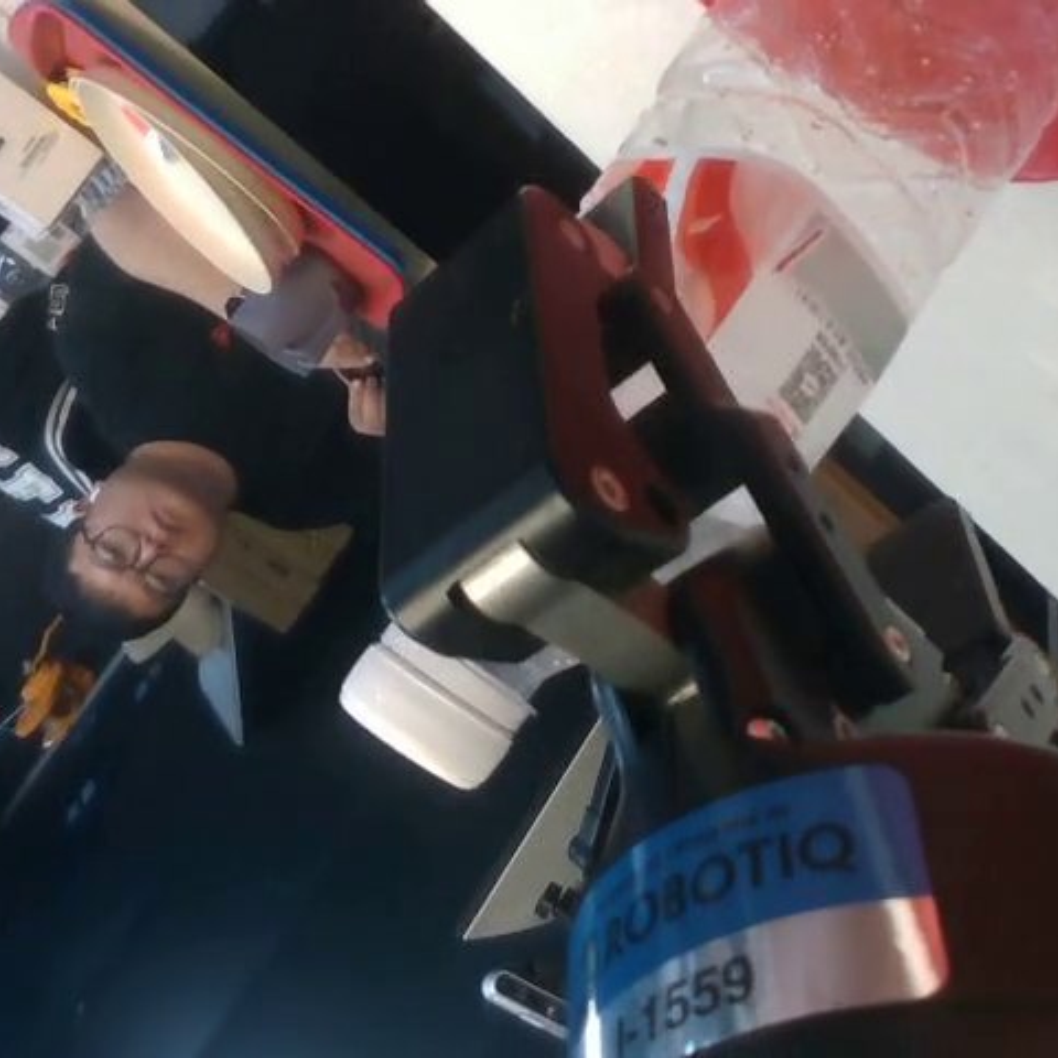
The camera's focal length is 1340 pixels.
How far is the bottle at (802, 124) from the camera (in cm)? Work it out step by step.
Physical size ≈ 6.5 cm
Endpoints: (686, 46), (968, 235)
Size in pixels = sqrt((968 - 686)^2 + (235 - 46)^2) = 339 px
Depth = focal length * physical size / size in pixels = 1340 * 6.5 / 339 = 25.7 cm
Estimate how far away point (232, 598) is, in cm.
336.2
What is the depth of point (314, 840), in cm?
287.7
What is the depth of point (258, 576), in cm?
338.8
